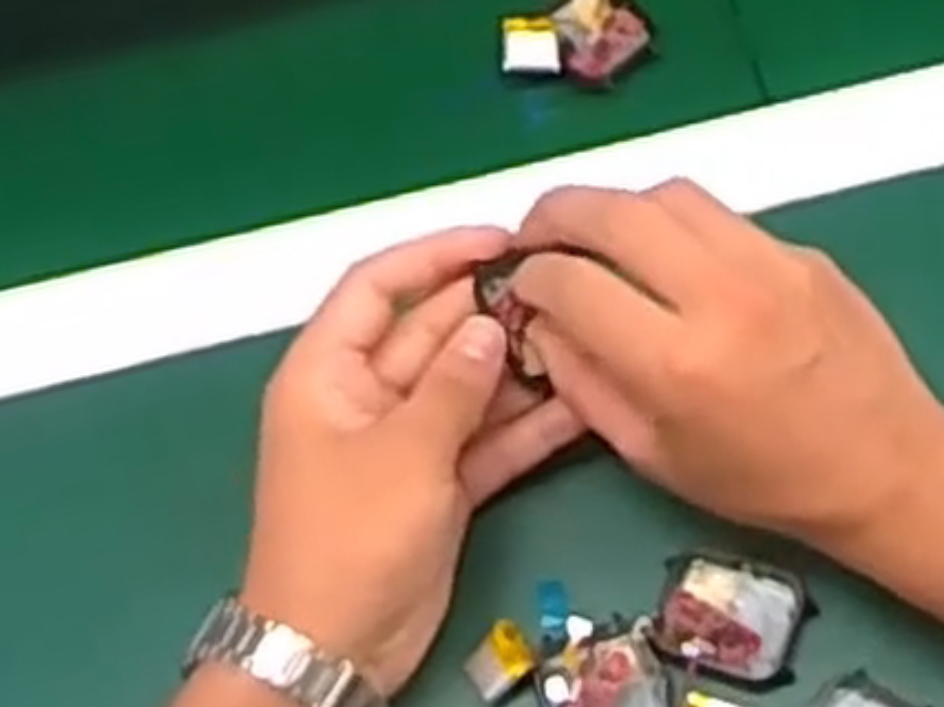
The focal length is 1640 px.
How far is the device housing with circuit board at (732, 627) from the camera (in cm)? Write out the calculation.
Edges: (665, 572), (815, 612)
Physical size ≈ 4.8 cm
Apparent size = sqrt((815 - 665)^2 + (612 - 572)^2) = 155 px
Distance = focal length * physical size / apparent size = 1640 * 4.8 / 155 = 50.8 cm
